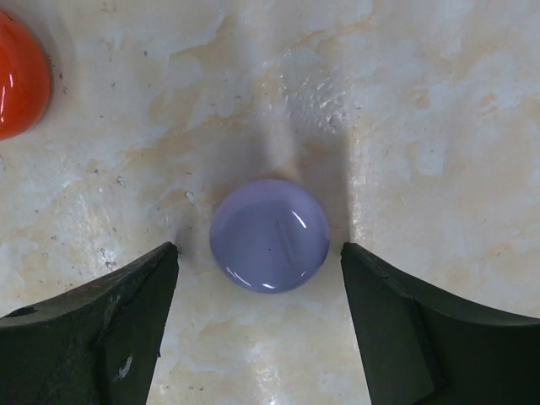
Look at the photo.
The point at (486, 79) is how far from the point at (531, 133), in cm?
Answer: about 3.2 cm
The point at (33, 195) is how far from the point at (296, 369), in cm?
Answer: about 15.2 cm
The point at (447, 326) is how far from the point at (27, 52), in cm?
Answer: about 15.0 cm
